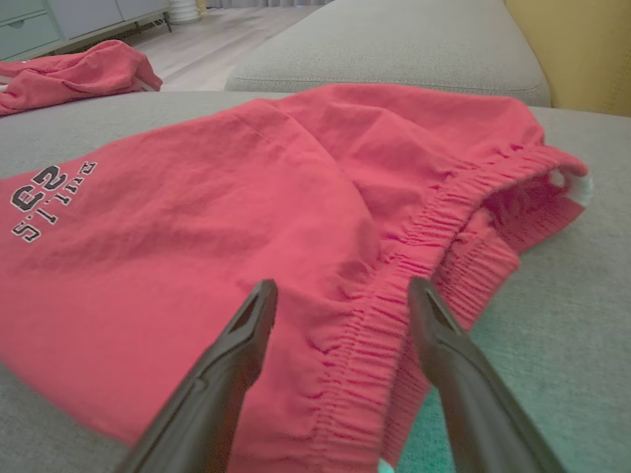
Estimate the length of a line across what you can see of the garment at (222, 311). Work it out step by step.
True size ≈ 25.7 cm
Endpoints: (15, 372), (582, 207)
Size in the image = √((582 − 15)² + (372 − 207)²) = 591 px
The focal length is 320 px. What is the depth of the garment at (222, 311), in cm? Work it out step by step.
Distance from the camera = focal length × true size / size in the image = 320 × 25.7 / 591 = 13.9 cm
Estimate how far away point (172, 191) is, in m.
0.169
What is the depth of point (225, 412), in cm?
7.0
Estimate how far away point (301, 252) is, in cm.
13.1
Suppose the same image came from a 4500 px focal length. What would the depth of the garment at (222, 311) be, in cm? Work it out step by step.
Distance from the camera = focal length × true size / size in the image = 4500 × 25.7 / 591 = 195.7 cm
